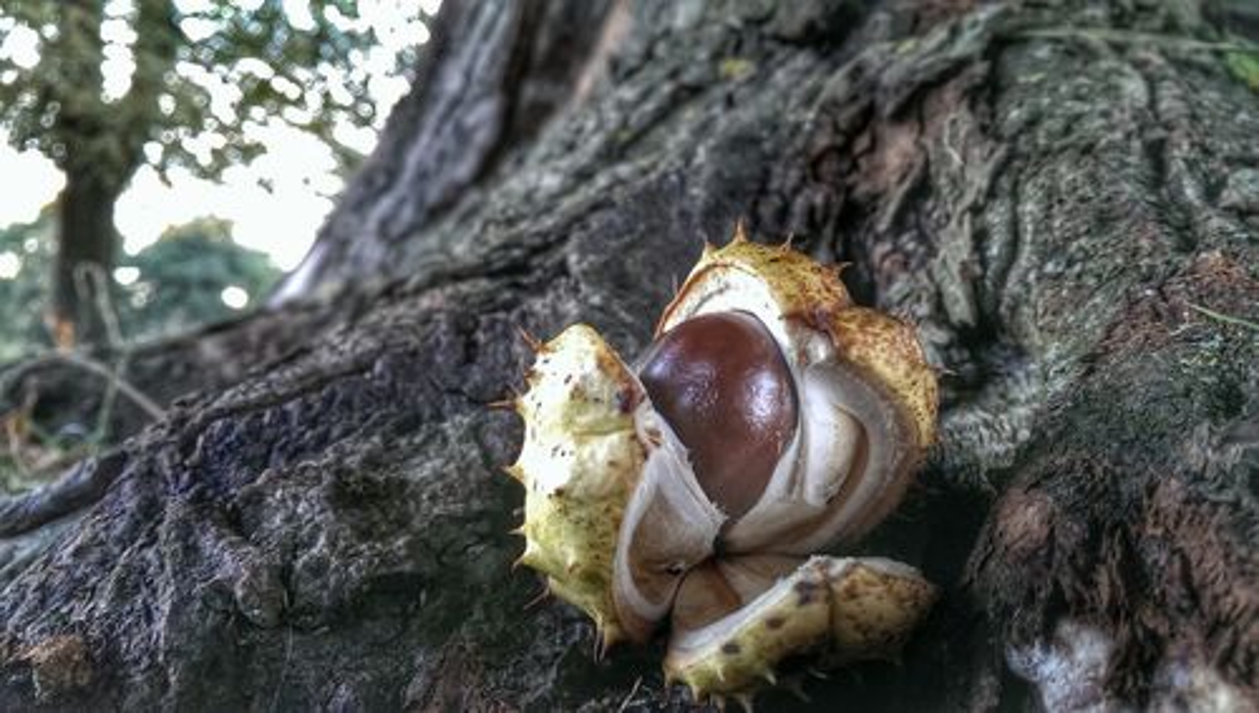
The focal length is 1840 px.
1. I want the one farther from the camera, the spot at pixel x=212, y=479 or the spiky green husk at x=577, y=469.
spot at pixel x=212, y=479
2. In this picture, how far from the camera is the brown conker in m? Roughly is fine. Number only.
0.29
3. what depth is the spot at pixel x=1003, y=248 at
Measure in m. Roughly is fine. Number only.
0.36
